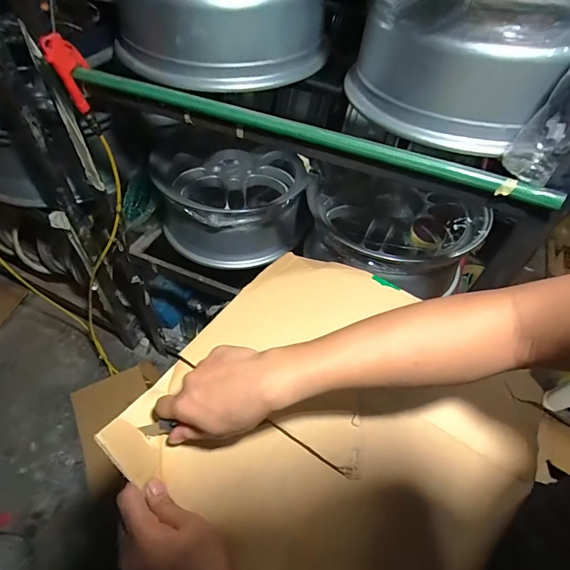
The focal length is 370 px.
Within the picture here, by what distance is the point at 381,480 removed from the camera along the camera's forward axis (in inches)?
15.93

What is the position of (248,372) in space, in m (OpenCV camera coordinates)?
(-0.034, 0.081, 0.340)

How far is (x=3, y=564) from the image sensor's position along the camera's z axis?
1104mm

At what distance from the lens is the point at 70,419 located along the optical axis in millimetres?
1482

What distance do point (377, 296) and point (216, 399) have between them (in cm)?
30.0

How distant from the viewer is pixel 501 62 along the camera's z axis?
52.0cm

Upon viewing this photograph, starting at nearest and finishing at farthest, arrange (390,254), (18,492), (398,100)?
(398,100)
(390,254)
(18,492)

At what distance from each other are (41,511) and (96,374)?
527 mm

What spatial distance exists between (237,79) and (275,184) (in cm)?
37.5

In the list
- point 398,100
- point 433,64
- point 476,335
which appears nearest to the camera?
point 476,335

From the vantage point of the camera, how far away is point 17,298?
186.3 centimetres

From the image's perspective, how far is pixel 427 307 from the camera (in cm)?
35.9

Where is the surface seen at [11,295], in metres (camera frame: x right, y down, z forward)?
(-1.395, 0.056, 1.866)

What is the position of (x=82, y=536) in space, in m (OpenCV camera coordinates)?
(-0.631, 0.785, 1.116)

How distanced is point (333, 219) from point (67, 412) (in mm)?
1330

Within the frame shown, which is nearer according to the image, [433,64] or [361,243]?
[433,64]

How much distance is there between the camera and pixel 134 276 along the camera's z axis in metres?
1.220

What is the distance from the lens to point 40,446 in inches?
56.34

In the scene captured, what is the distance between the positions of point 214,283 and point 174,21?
636 mm

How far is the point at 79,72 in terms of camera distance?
70.3 centimetres

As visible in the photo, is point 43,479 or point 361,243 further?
point 43,479

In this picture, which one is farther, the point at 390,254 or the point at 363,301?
the point at 390,254

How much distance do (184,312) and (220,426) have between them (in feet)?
4.267
